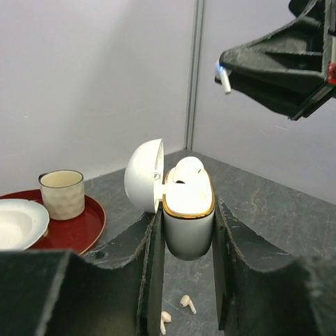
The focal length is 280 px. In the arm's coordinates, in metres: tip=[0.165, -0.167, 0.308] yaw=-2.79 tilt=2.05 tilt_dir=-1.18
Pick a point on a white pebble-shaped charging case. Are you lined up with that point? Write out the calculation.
White pebble-shaped charging case: at (188, 210)
Going straight down, the gripper lands at: (190, 203)
Offset right in the image ≈ -0.001 m
Offset up in the image ≈ -0.028 m
Image right, in the arm's axes = (cos(yaw), sin(yaw)) = (cos(-2.79), sin(-2.79)) = (-0.939, -0.344)
Image up, in the arm's axes = (-sin(yaw), cos(yaw)) = (0.344, -0.939)
Move = offset right × image right + offset up × image up = -0.001 × (-0.939, -0.344) + (-0.028) × (0.344, -0.939) = (-0.009, 0.027) m
Target = tip + move = (0.165, -0.167) + (-0.009, 0.027) = (0.156, -0.140) m
Distance to move = √((-0.009)² + 0.027²) = 0.028 m
Lined up (within 0.02 m)? 0.028 ≥ 0.02, so no
